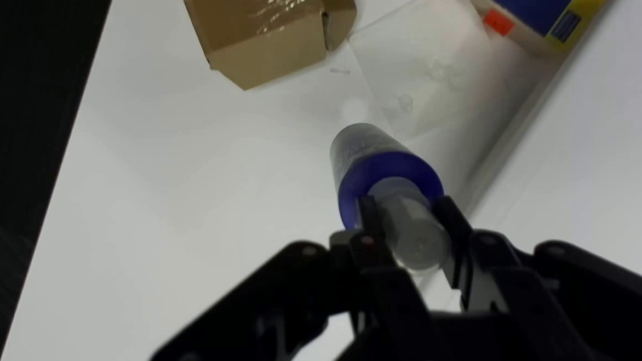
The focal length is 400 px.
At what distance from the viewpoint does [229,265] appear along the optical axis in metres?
0.482

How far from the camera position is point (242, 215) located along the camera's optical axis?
0.465 metres

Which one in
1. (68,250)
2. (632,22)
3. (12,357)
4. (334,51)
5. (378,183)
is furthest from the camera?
(12,357)

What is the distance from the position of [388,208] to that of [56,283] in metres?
0.506

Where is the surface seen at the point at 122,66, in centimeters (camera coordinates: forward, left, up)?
(43.5, 21.2, 12.2)

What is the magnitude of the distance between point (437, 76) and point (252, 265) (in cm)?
29.8

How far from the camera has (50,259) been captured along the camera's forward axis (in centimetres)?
49.8

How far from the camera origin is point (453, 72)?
1.343 feet

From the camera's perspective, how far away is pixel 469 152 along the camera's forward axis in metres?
0.427

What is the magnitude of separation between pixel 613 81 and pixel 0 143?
160.7cm

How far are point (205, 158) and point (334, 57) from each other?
0.181m

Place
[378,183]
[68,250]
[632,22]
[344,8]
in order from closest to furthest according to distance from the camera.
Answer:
[378,183], [632,22], [344,8], [68,250]

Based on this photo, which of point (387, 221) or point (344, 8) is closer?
point (387, 221)

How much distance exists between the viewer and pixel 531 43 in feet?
1.244

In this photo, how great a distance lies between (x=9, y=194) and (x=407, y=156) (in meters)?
1.574

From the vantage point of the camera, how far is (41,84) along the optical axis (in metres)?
1.255

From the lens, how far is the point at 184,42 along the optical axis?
424mm

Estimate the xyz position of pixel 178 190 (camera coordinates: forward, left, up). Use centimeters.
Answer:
(46.4, 16.3, -1.1)

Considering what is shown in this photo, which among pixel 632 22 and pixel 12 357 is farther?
pixel 12 357

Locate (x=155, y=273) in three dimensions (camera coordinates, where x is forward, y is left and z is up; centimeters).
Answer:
(49.2, 20.0, -11.2)

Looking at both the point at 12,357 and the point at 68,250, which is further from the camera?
the point at 12,357

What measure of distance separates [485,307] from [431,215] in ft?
0.176

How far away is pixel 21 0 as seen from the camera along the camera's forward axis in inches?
47.43
